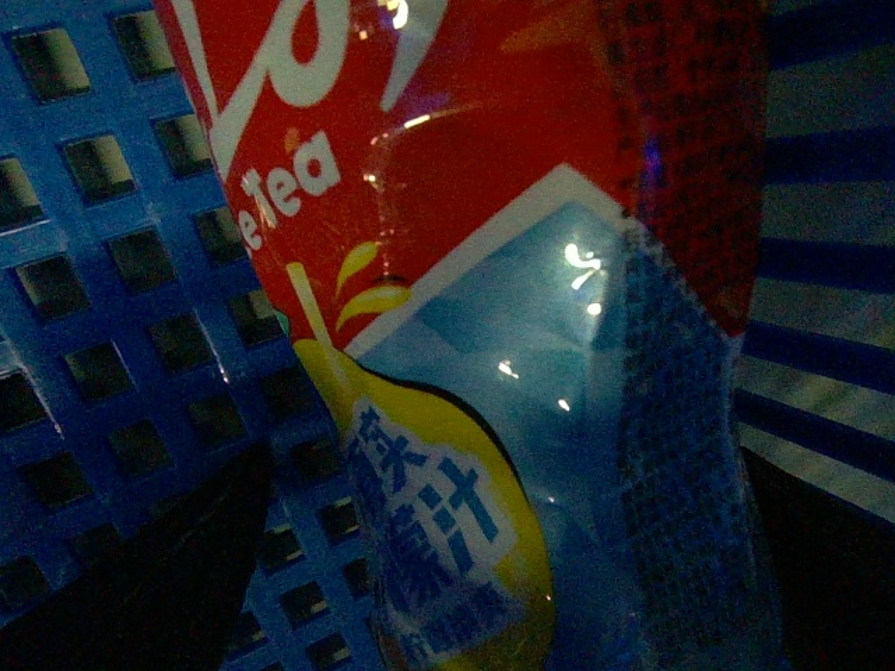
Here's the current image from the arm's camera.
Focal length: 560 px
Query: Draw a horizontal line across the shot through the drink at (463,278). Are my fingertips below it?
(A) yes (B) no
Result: A
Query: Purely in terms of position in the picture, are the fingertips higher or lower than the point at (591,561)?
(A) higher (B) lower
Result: A
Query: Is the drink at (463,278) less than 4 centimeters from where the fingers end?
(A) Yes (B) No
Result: B
